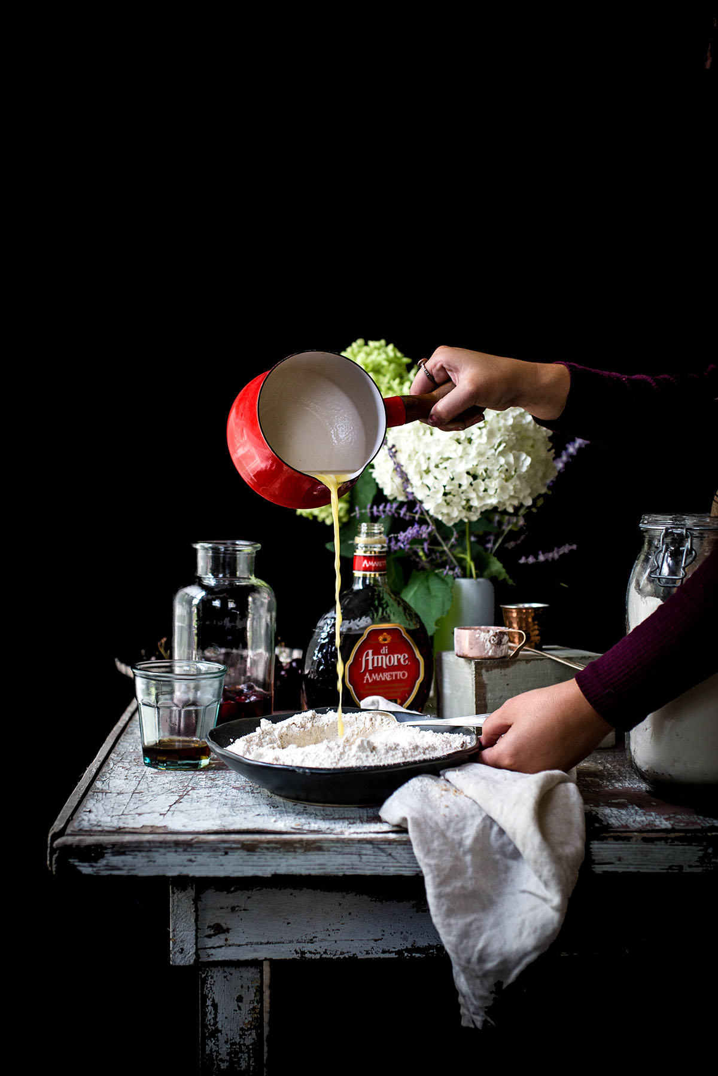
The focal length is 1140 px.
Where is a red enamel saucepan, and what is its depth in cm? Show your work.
Pixel: (311, 426)
Endpoints: (231, 457), (449, 383)
Span in pixels = √((449 - 231)² + (457 - 383)²) = 230 px
Real span ≈ 23.5 cm
Distance from the camera = focal length × real span / span in pixels = 1140 × 23.5 / 230 = 116.5 cm
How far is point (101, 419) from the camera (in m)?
1.75
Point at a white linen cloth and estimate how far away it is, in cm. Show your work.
Pixel: (491, 865)
Endpoints: (481, 765), (481, 1023)
Span in pixels = 1023 - 765 = 258 px
Real span ≈ 20.3 cm
Distance from the camera = focal length × real span / span in pixels = 1140 × 20.3 / 258 = 89.7 cm
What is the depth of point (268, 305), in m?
1.77
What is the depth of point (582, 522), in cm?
180.0
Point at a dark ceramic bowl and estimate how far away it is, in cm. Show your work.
Pixel: (332, 779)
Endpoints: (218, 758), (474, 760)
Span in pixels = √((474 - 218)² + (760 - 758)²) = 256 px
Real span ≈ 21.9 cm
Distance from the camera = focal length × real span / span in pixels = 1140 × 21.9 / 256 = 97.5 cm
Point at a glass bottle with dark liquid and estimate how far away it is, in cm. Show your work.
Pixel: (370, 639)
Endpoints: (366, 697), (377, 523)
Span in pixels = √((377 - 366)² + (697 - 523)²) = 174 px
Real span ≈ 20.1 cm
Distance from the camera = focal length × real span / span in pixels = 1140 × 20.1 / 174 = 131.7 cm
